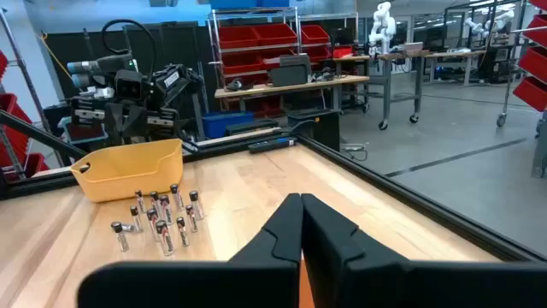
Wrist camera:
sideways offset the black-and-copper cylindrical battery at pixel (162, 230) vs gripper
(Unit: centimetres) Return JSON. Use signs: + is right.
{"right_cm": -15.9}
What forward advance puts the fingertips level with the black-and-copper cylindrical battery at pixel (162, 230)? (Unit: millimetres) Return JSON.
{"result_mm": 207}
